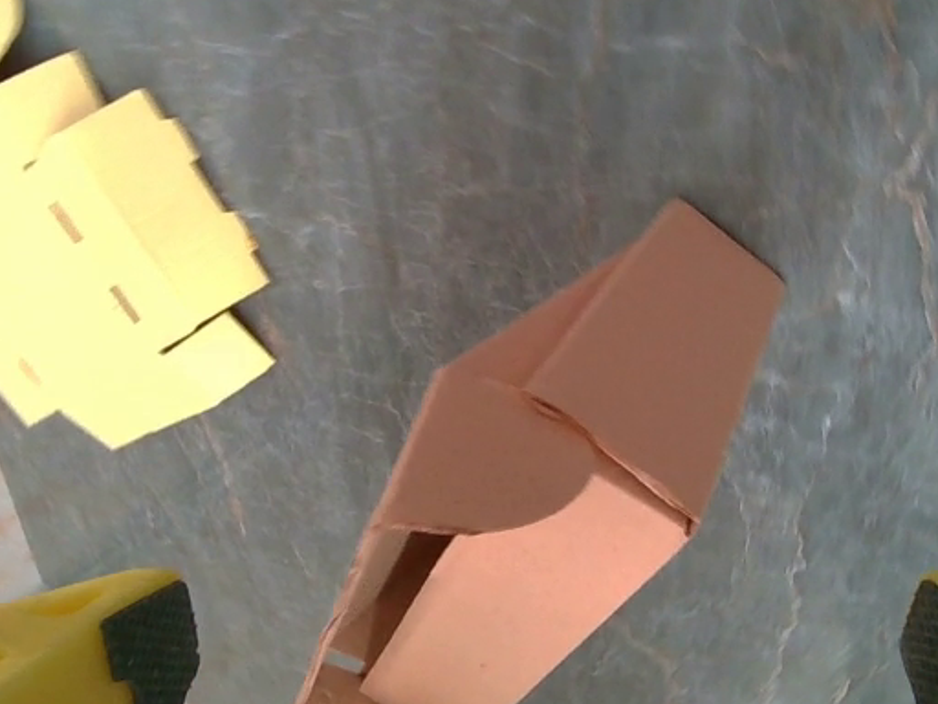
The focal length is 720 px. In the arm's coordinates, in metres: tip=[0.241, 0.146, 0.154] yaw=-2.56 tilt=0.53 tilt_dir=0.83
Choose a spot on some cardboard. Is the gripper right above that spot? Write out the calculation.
Cardboard: pixel (557, 468)
Where the gripper would land: (805, 214)
Error right in the image ≈ -0.016 m
Error up in the image ≈ -0.008 m
Image right, in the arm's axes = (cos(yaw), sin(yaw)) = (cos(-2.56), sin(-2.56)) = (-0.836, -0.549)
Image up, in the arm's axes = (-sin(yaw), cos(yaw)) = (0.549, -0.836)
Move = error right × image right + error up × image up = -0.016 × (-0.836, -0.549) + (-0.008) × (0.549, -0.836) = (0.009, 0.015) m
New position = tip + move = (0.241, 0.146) + (0.009, 0.015) = (0.250, 0.161) m
Length of the move = √(0.009² + 0.015²) = 0.017 m
Lined up (within 0.02 m)? 0.017 < 0.02, so yes
